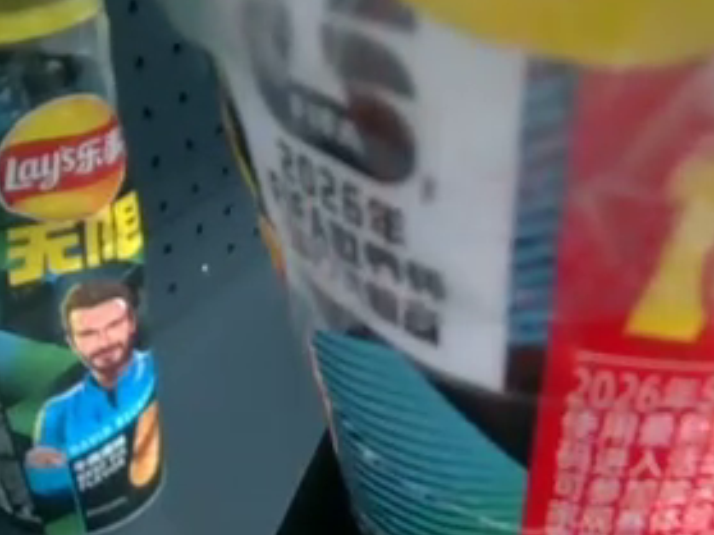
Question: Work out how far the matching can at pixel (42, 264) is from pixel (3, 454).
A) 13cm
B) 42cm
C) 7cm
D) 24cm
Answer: C)

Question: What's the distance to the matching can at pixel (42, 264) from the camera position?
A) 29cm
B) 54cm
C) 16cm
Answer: A)

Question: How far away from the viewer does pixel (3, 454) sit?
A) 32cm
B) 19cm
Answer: A)

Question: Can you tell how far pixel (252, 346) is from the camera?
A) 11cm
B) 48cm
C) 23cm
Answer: B)

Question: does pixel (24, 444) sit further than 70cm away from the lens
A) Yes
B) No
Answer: B)

